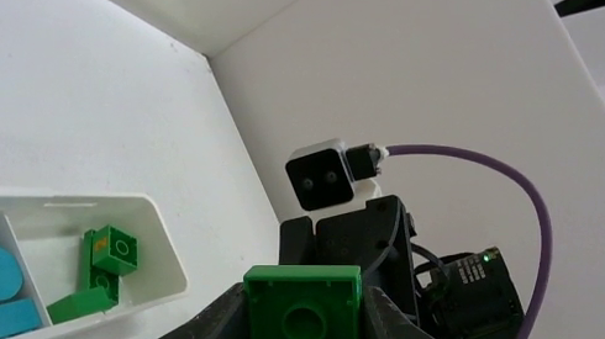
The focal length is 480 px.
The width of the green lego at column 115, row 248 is 4 cm.
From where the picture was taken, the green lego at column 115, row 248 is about 40 cm away.
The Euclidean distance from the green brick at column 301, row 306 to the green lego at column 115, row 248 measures 32 cm.
